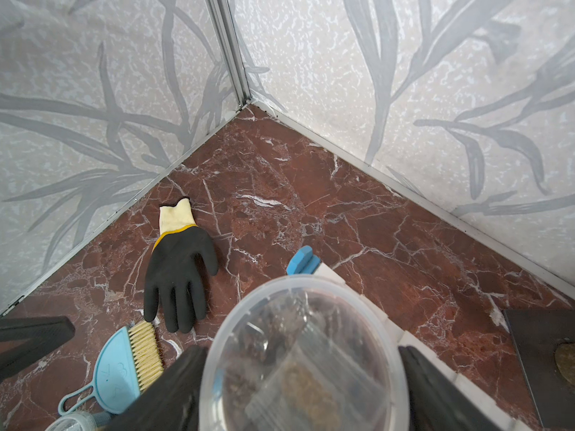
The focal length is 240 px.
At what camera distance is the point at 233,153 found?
580mm

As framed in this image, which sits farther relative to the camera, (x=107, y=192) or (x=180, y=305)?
(x=107, y=192)

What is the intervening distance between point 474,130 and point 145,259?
1.991 ft

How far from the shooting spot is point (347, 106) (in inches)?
19.01

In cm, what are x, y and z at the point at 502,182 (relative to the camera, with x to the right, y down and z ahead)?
(34.7, -4.9, 37.1)

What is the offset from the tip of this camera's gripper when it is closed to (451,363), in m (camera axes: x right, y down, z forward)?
(0.247, 0.160, 0.261)

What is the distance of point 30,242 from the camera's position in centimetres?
50.4

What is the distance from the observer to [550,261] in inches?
15.76

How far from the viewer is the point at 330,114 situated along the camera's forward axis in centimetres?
52.8

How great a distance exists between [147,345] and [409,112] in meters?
0.567

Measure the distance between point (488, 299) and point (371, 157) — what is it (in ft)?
1.072

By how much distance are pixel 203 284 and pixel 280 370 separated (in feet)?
1.320

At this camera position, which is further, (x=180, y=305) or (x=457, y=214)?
(x=457, y=214)

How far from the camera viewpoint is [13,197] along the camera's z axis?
0.451 metres

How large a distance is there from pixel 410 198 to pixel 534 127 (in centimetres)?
22.0

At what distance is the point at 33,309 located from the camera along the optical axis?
0.466 m

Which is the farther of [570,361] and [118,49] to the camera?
[118,49]

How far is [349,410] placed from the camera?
77 millimetres

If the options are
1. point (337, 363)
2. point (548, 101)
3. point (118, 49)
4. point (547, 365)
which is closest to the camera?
point (337, 363)

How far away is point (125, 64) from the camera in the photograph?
0.465 metres

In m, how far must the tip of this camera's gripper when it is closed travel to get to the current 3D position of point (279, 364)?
0.014

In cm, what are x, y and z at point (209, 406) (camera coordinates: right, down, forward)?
(-2.4, 5.6, 7.7)

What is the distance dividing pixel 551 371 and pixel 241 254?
0.517 metres

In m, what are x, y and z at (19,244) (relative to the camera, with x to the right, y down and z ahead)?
(-0.512, 0.051, 0.494)

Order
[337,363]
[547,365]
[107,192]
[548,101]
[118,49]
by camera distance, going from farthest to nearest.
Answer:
[107,192]
[118,49]
[547,365]
[548,101]
[337,363]

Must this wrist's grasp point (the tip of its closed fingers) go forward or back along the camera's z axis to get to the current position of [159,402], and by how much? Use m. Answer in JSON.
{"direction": "back", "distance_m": 0.028}

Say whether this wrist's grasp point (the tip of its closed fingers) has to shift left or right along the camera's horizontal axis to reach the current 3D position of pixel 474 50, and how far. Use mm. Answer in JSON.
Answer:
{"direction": "right", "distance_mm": 226}
